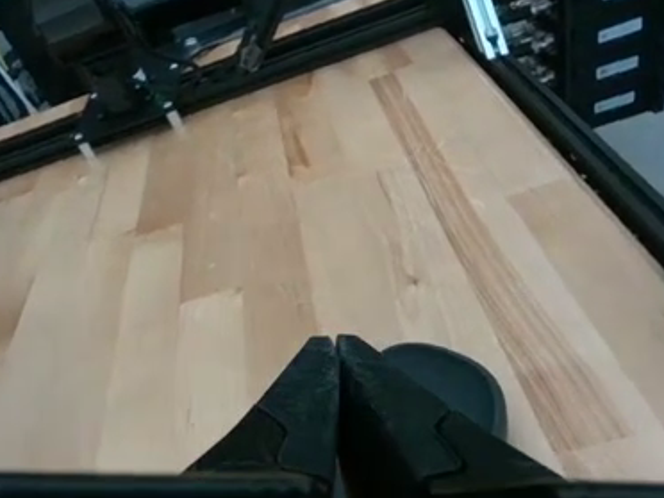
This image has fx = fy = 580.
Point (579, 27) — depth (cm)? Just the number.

64.7

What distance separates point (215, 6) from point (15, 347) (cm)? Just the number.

61.5

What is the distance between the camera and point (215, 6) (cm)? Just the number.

84.9

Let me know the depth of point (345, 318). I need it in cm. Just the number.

35.2

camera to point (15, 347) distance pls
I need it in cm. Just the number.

41.7

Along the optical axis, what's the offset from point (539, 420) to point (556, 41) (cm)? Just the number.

39.1

